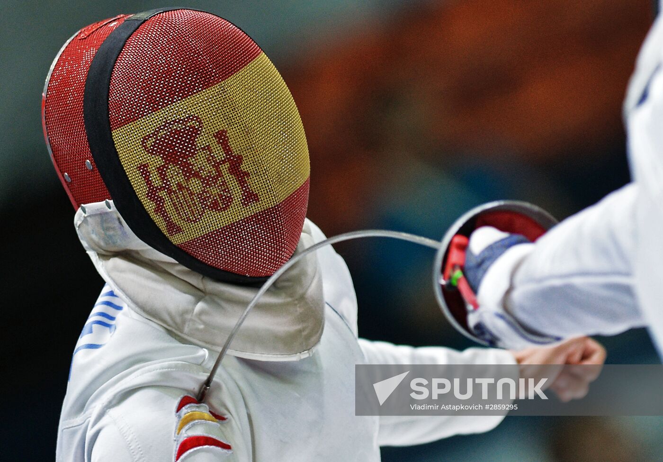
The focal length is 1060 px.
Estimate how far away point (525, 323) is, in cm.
101.2
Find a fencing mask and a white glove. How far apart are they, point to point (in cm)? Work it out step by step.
Fencing mask: at (181, 140), depth: about 105.1 cm
White glove: at (495, 287), depth: about 101.0 cm
Offset in the image plane: about 33.7 cm
Depth offset = 105.1 - 101.0 = 4.1 cm
Distance = sqrt(offset in the image plane^2 + depth offset^2) = sqrt(33.7^2 + 4.1^2) = 33.9 cm
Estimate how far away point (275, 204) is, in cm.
110.0
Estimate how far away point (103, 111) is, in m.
1.060
